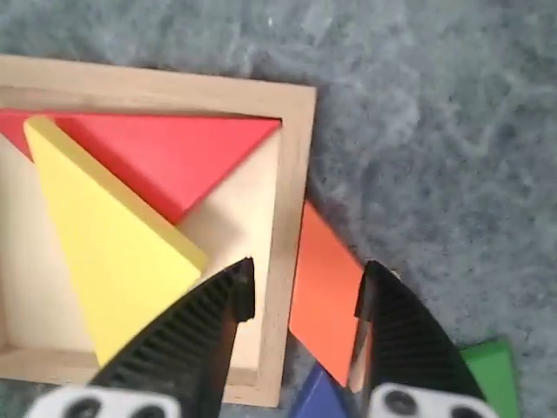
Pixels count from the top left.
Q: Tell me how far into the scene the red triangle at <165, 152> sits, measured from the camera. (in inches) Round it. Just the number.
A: 5
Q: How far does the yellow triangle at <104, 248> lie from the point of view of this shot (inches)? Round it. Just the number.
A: 5
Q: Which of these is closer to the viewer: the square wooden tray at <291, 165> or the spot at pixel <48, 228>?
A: square wooden tray at <291, 165>
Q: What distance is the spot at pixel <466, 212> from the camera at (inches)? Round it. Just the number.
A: 6
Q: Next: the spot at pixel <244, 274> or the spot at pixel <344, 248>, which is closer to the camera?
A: spot at pixel <244, 274>
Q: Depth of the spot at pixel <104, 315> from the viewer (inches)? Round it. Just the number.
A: 6
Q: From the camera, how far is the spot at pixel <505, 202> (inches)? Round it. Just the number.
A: 6
